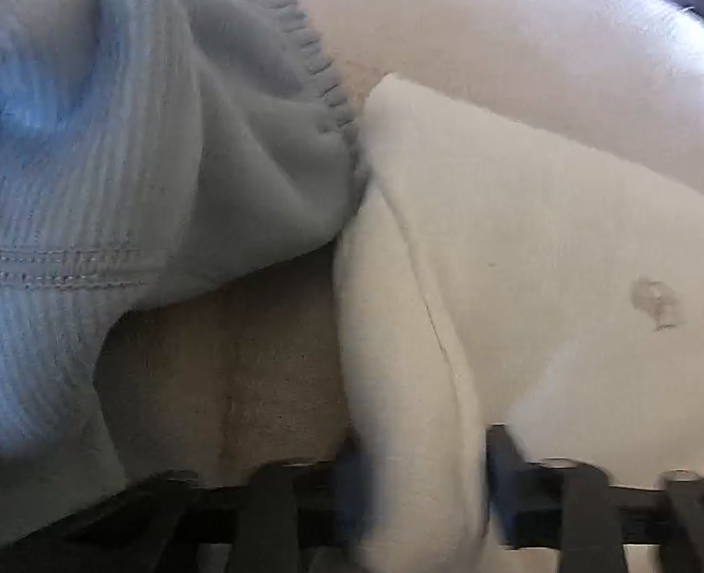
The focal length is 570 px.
Looking through the camera, pixel x=656, y=100 is about 12 in away.
The distance from pixel x=242, y=530 to pixel x=620, y=40 is 16 in.
Between pixel x=640, y=452 and pixel x=132, y=370, the distance is 6 in.
The picture puts pixel x=620, y=40 at a depth of 14 in.
Between pixel x=242, y=530 and pixel x=640, y=452, the one closer to the camera is pixel x=242, y=530.
Depth-wise, of pixel x=171, y=492 and pixel x=132, y=370, the nearer is pixel x=171, y=492.
Pixel x=342, y=115 is at a depth of 7 in.
